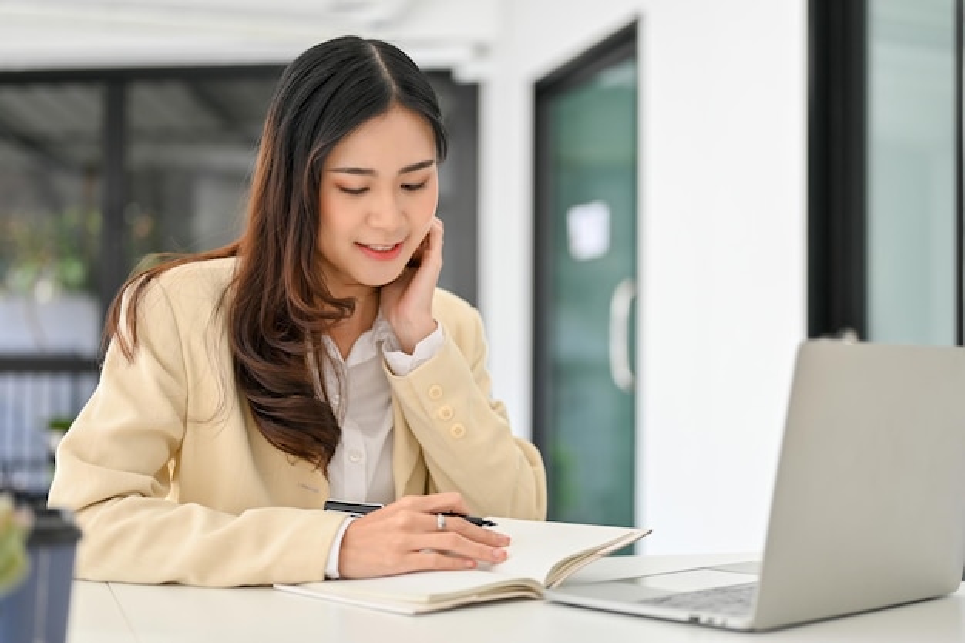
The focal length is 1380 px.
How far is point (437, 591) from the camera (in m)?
1.312
